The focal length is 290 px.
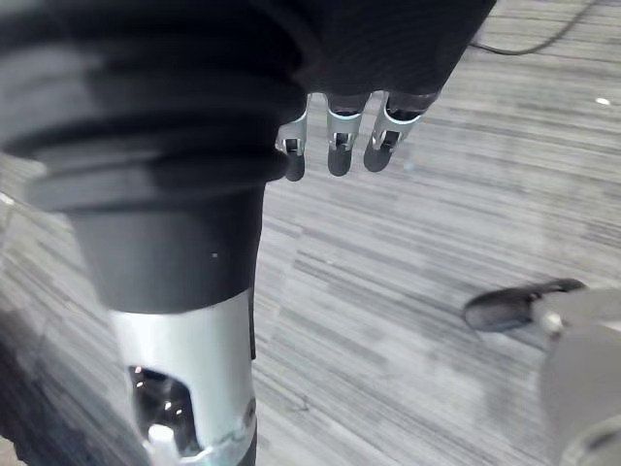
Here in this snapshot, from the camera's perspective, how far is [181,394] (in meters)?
0.058

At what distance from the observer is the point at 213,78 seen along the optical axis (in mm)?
43

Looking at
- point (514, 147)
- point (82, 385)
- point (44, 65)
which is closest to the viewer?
point (44, 65)

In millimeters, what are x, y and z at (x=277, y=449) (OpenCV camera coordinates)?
(-61, 485, 694)

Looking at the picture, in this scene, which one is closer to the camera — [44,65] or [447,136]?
[44,65]

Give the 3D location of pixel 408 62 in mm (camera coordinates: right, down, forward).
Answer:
(30, -52, 84)

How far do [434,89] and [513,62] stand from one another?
62.5 centimetres

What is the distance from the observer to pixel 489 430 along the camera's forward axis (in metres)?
0.516

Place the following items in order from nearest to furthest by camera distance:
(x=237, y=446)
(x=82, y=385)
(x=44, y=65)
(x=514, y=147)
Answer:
1. (x=44, y=65)
2. (x=237, y=446)
3. (x=514, y=147)
4. (x=82, y=385)

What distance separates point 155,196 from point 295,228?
2.130 ft

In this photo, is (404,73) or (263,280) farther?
(263,280)

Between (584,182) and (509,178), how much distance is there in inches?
4.37

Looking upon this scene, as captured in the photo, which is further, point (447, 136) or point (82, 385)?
point (82, 385)

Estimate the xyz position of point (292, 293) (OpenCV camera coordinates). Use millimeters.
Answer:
(-24, 117, 688)

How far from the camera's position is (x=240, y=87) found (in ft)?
0.149

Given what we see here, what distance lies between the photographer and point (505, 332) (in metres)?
0.512

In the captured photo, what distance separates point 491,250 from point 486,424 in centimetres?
31.0

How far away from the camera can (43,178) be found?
0.153 ft

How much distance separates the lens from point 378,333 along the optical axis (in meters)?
0.598

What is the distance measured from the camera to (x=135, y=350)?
0.186ft

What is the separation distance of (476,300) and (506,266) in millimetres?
83

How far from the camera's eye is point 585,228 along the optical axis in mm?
494

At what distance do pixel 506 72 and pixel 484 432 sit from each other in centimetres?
65.9
